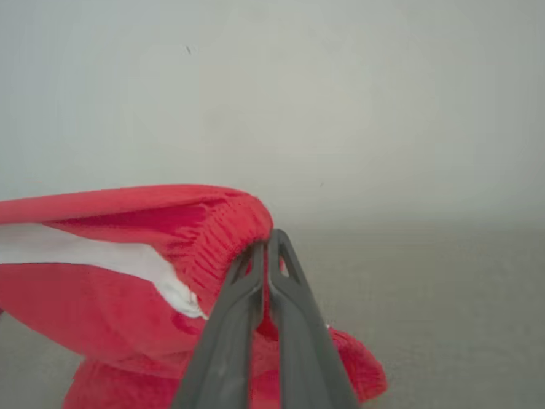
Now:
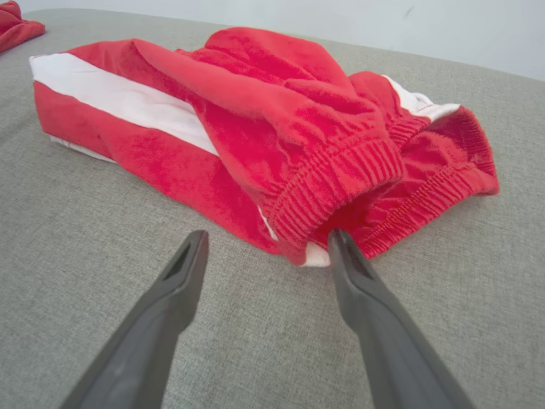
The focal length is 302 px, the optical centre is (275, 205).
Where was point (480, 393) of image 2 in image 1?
out of view
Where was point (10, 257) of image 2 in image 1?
out of view
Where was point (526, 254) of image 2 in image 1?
out of view
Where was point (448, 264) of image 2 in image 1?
out of view
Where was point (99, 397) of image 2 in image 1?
on the gripper
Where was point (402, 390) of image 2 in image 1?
on the gripper
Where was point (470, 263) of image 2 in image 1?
out of view
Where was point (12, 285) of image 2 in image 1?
out of view
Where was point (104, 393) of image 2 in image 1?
on the gripper
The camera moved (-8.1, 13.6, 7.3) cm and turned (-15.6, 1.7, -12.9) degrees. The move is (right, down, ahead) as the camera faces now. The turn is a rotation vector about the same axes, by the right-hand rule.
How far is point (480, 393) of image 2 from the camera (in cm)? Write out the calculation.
Match in image 1: out of view, so can't triangulate
Estimated depth ≈ 11.9 cm
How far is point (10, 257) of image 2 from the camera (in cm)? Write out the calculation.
Match in image 1: out of view, so can't triangulate
Estimated depth ≈ 16.5 cm
